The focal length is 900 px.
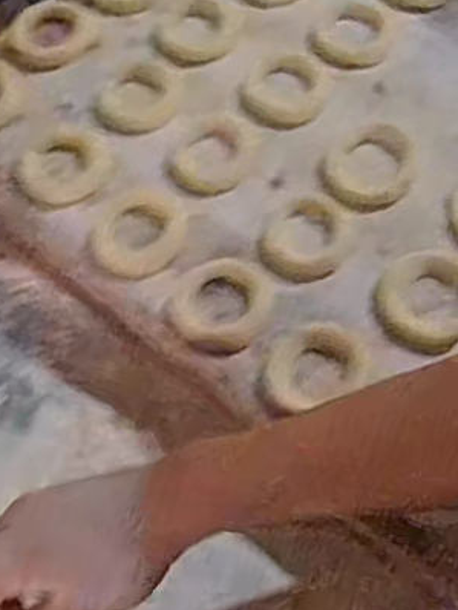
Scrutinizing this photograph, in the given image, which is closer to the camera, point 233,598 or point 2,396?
point 233,598

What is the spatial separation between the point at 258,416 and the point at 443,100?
0.963ft

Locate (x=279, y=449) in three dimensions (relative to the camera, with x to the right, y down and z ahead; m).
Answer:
(0.027, 0.077, 0.474)

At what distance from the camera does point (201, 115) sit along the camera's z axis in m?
0.688

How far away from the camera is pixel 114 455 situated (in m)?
0.621

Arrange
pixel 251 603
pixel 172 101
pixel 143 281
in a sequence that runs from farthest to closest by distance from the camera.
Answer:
pixel 172 101 > pixel 143 281 > pixel 251 603

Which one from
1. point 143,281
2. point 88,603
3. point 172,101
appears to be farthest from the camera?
point 172,101

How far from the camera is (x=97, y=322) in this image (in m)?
0.680

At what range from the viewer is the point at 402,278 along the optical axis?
605 mm

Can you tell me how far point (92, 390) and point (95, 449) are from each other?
49 millimetres

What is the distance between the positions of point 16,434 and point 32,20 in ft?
1.097

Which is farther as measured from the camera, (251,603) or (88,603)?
(251,603)

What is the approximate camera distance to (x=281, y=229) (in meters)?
0.627

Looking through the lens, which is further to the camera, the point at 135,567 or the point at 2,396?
the point at 2,396

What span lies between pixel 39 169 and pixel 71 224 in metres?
0.054

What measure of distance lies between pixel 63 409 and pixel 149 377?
0.063 metres

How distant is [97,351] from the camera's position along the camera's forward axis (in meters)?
0.671

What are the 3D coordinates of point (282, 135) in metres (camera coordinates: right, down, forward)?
(0.040, -0.125, 0.673)

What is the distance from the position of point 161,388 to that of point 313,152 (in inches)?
8.00

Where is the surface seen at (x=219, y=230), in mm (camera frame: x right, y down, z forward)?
(-6, -52, 643)

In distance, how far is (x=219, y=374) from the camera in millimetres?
588

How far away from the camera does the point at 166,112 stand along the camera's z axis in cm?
69.4

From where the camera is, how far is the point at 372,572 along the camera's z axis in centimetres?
55.2
